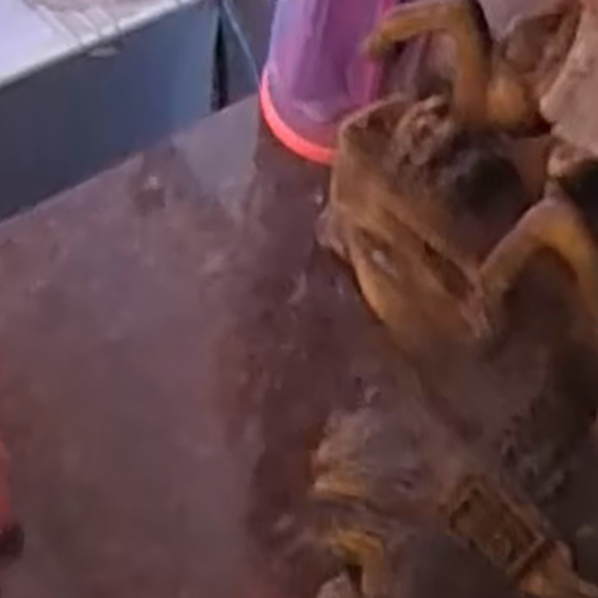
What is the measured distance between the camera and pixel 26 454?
554 mm

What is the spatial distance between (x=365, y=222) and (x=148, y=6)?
0.336 metres

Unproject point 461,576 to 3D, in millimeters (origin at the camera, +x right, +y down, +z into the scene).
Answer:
(58, 100, 474)

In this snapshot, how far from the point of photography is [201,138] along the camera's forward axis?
651 mm

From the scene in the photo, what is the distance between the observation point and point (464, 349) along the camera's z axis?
425 mm

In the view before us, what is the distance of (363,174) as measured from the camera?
44.7 cm

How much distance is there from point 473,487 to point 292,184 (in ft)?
0.823

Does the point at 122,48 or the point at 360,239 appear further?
the point at 122,48

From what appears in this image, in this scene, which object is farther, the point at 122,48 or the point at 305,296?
the point at 122,48

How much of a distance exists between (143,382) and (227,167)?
0.124 metres

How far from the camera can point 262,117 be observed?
0.649m

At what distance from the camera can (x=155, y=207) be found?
62.3 centimetres

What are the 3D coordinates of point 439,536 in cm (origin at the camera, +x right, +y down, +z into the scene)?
(5.1, 8.8, 48.1)

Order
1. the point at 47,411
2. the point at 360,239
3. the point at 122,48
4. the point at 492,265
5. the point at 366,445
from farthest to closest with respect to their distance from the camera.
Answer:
the point at 122,48 > the point at 47,411 > the point at 366,445 > the point at 360,239 > the point at 492,265

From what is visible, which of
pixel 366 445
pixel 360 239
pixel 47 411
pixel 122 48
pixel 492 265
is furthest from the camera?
pixel 122 48

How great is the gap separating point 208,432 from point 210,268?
0.270 ft

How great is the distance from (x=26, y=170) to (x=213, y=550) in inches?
11.83

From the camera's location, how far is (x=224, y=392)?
57.9 centimetres

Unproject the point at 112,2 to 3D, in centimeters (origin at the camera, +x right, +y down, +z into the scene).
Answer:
(-10.6, -17.0, 71.4)

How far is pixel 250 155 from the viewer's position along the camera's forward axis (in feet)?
2.098

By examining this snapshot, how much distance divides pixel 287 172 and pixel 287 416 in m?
0.134

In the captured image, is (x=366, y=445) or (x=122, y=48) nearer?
(x=366, y=445)

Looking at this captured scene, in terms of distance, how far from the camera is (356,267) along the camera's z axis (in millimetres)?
445
